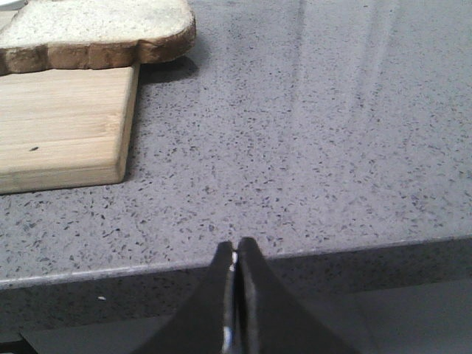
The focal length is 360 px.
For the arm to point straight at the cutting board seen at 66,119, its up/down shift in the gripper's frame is 2.5 cm up.
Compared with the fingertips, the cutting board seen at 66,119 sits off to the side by 9.6 cm to the left.
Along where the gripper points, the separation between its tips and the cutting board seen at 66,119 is 10.0 cm.
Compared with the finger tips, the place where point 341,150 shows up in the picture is higher.
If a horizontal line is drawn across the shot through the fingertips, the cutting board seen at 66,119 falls above it.
